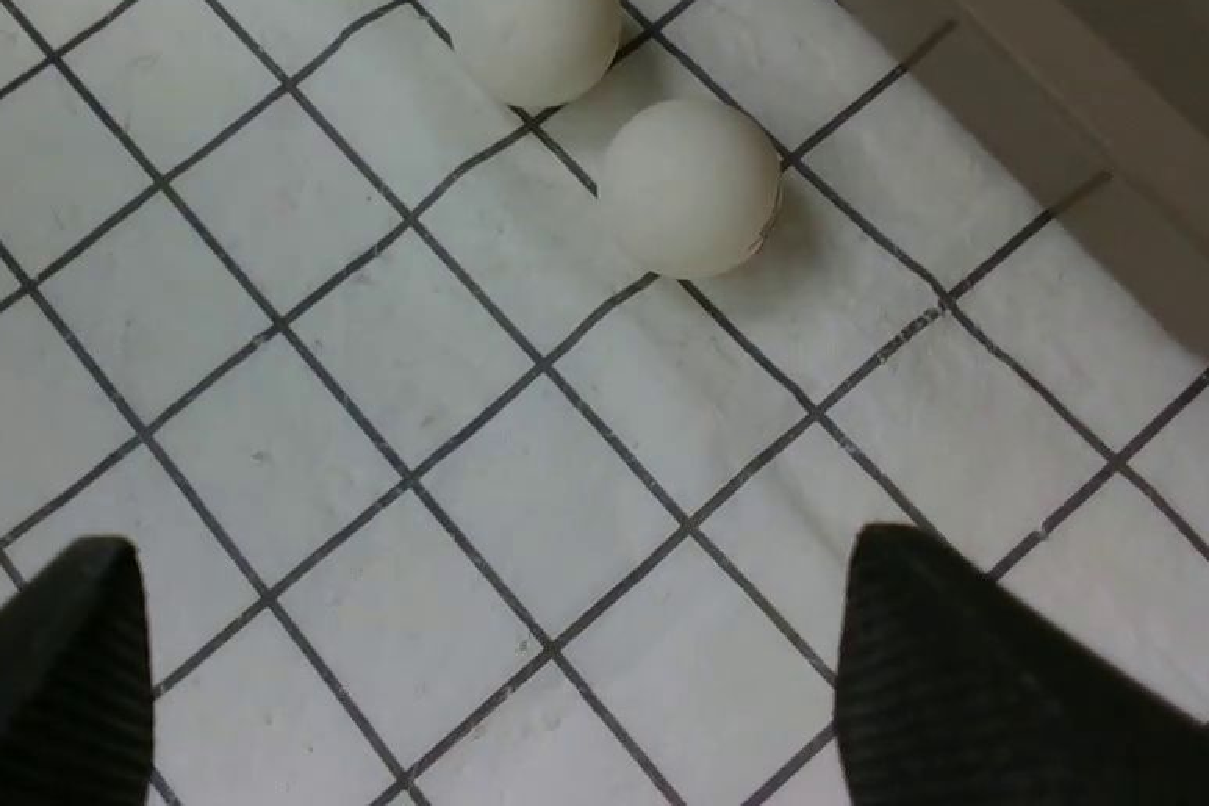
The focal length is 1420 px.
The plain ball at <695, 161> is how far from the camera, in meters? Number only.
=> 0.300
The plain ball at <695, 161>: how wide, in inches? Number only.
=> 1.5
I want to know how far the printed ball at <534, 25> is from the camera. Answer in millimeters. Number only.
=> 315
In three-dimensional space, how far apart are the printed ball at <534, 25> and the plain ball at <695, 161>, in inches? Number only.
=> 1.9
